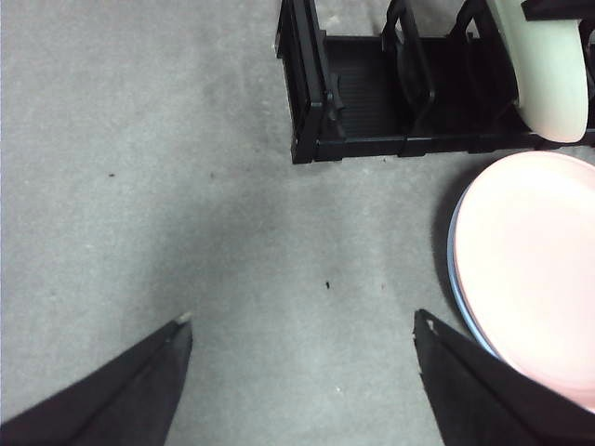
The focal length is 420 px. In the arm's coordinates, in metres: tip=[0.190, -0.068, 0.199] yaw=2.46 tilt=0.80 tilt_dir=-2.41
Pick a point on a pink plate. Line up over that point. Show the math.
Pink plate: at (525, 220)
Going straight down, the gripper lands at: (263, 379)
Offset right in the picture ~ 0.219 m
Offset up in the picture ~ 0.130 m
Picture right, in the arm's axes = (cos(yaw), sin(yaw)) = (cos(2.46), sin(2.46)) = (-0.777, 0.630)
Picture up, in the arm's axes = (-sin(yaw), cos(yaw)) = (-0.630, -0.777)
Move = offset right * picture right + offset up * picture up = 0.219 * (-0.777, 0.630) + 0.130 * (-0.630, -0.777) = (-0.252, 0.037) m
Goal = tip + move = (0.190, -0.068) + (-0.252, 0.037) = (-0.062, -0.031) m
Distance to move = sqrt((-0.252)**2 + 0.037**2) = 0.255 m
Already lined up (within 0.02 m)? 0.255 >= 0.02, so no
